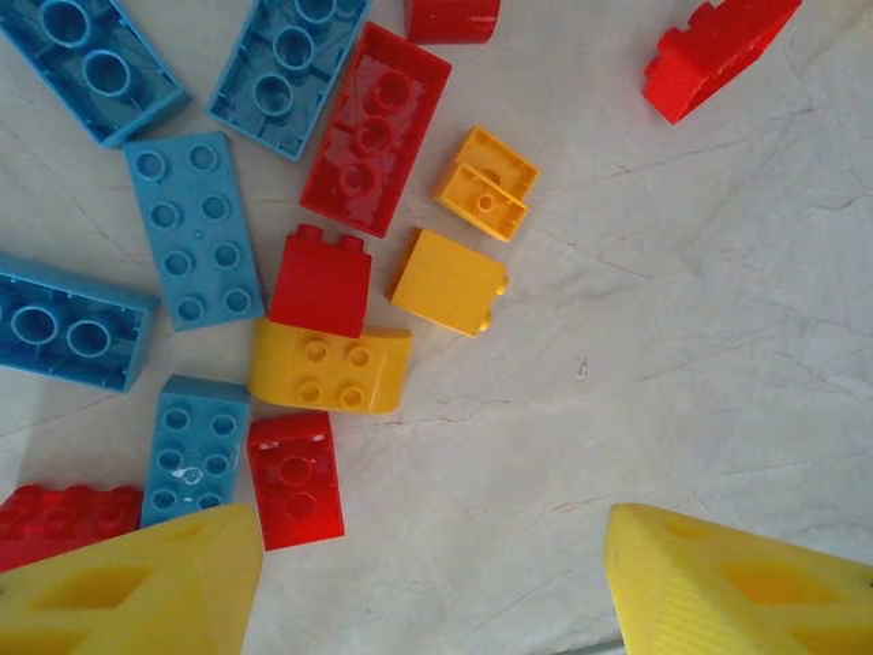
If the gripper moved sideways into the blue lego at 283,68, which side of the gripper, right or left, would lead into the contact, as the camera sees it?
Left
Panning which way, left or right, would bring the blue lego at 283,68 through the centre of the view before it exits?
Left
From the wrist camera's view, if the gripper slides left, is it moving away from or toward the yellow brick at 310,369?
Toward
With y pointing up, when moving the mouse from the yellow brick at 310,369 to the blue lego at 283,68, is the vertical offset positive or negative?
Positive
